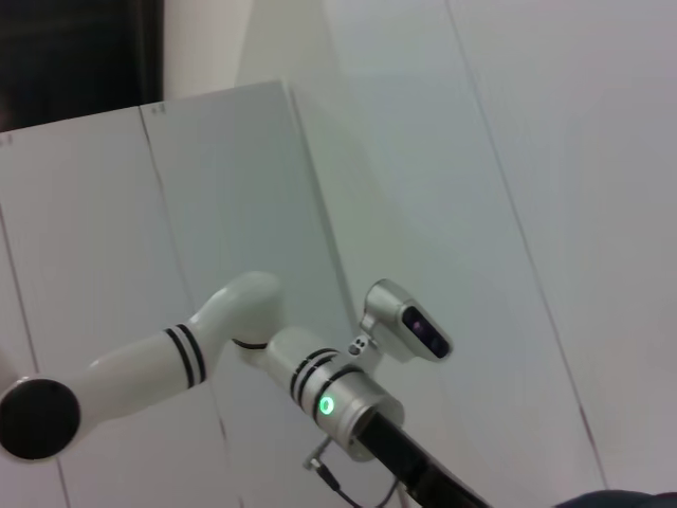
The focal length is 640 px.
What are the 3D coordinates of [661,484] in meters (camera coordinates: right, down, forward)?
(0.335, 0.242, 0.685)

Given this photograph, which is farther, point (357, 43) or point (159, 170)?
point (159, 170)

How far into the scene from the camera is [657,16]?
0.578 metres

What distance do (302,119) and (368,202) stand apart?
16.02 inches

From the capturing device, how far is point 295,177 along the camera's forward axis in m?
1.693

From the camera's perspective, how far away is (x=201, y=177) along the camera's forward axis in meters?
1.665

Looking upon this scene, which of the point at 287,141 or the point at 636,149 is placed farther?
the point at 287,141

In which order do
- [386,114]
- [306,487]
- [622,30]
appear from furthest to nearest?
[306,487] → [386,114] → [622,30]

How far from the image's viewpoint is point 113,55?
13.474ft

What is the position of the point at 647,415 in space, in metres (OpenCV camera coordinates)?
(0.317, 0.168, 0.679)

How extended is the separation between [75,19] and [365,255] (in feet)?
10.952

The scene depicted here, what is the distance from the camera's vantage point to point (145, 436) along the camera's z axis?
1.547 m

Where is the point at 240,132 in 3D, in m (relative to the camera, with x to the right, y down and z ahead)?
(-0.277, -0.324, 1.691)

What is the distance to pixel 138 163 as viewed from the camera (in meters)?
1.645

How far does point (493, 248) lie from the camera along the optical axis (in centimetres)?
88.8

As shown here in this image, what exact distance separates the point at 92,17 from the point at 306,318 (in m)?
3.148

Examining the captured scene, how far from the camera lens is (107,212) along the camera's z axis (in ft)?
5.296

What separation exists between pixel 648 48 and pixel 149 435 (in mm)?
1364

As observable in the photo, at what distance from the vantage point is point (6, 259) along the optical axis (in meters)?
1.560

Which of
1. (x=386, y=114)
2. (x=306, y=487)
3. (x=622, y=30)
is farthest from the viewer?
(x=306, y=487)

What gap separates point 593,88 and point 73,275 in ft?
4.315

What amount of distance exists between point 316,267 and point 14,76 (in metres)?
3.087

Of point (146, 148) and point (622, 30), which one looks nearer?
point (622, 30)
